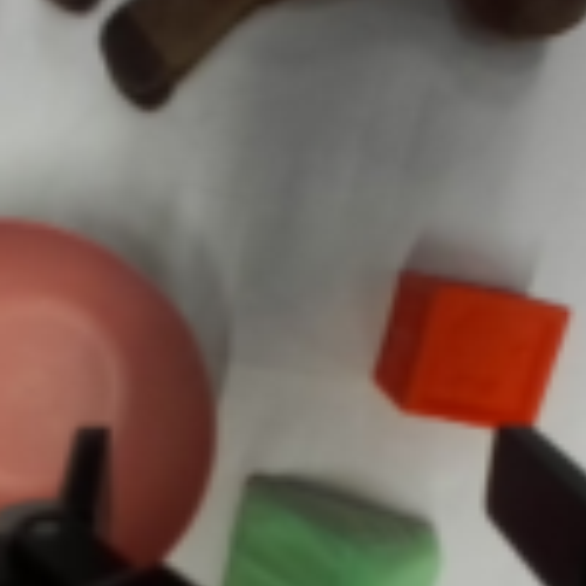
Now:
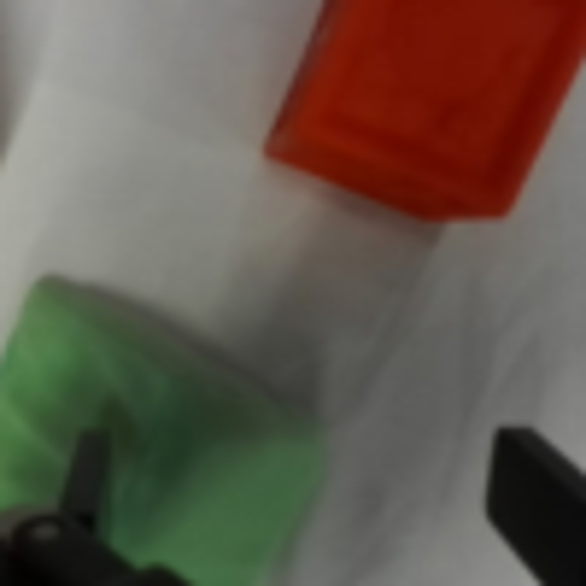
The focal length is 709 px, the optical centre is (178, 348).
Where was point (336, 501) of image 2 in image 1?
[454, 573]
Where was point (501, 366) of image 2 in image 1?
hidden
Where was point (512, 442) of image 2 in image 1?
on the gripper
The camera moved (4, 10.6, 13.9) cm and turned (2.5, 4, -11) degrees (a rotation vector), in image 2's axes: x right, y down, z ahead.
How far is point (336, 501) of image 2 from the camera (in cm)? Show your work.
In image 1: (454, 573)
Lens distortion: small
Corrected for the turn = (454, 573) rotated by (-2.5, -4, 11) degrees = (353, 646)
Parallax in y = 646 - 501 = 145 px
Pixels from centre = 646 - 348 = 298 px
Depth = (focal length × move down - pixels from centre × move ahead) / parallax = (709 × 10.6 - 298 × 13.9) / 145 = (7515.4 - 4142.2) / 145 = 3373.2 / 145 = 23.3 cm
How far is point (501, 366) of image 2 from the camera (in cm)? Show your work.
In image 1: hidden, so can't triangulate
Depth by eye ≈ 22.3 cm
